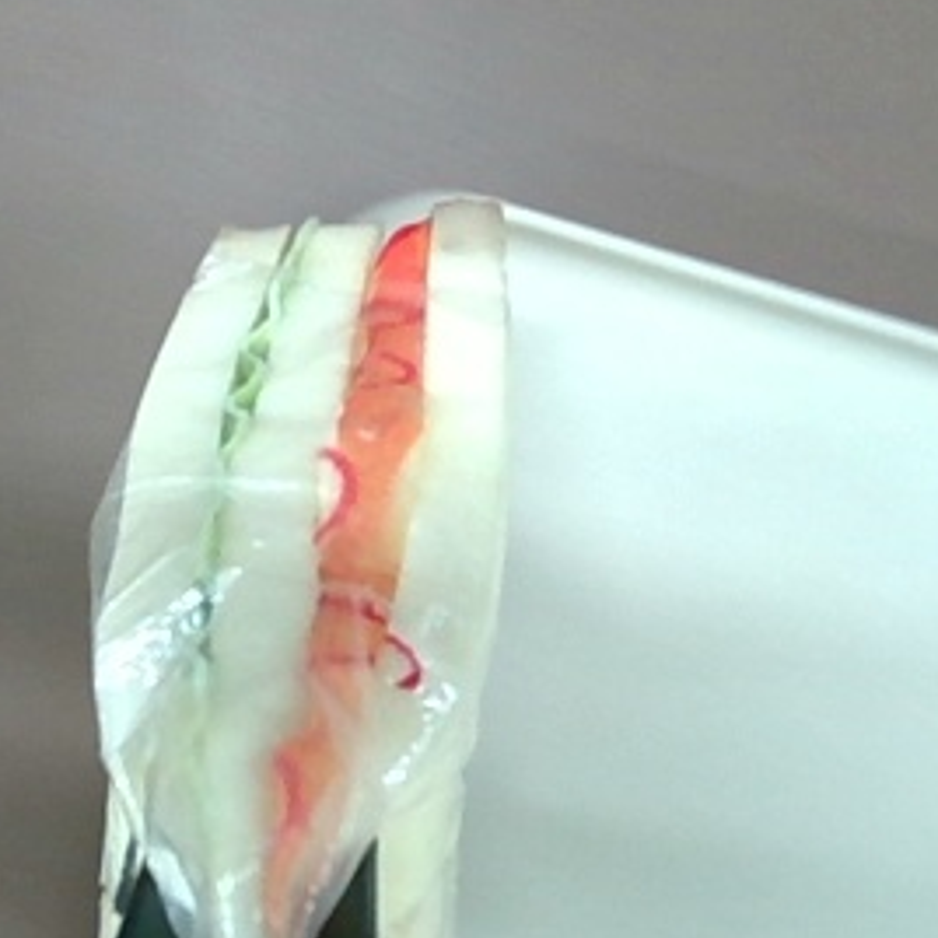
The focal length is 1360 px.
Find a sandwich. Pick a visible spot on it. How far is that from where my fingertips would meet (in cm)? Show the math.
Where the fingertips would meet: pixel (269, 901), depth ≈ 16.3 cm
Sandwich: pixel (309, 537), depth ≈ 15.4 cm
Ahead = object depth − fingertip depth = 15.4 − 16.3 = -0.9 cm
Right of the fingertips ≈ 0.5 cm
Down from the fingertips ≈ -4.4 cm
Total distance = √(ahead² + right² + down²) = √((-0.9)² + 0.5² + (-4.4)²) = 4.5 cm
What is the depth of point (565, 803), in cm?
30.1
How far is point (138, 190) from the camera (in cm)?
28.6
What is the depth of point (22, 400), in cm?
28.9
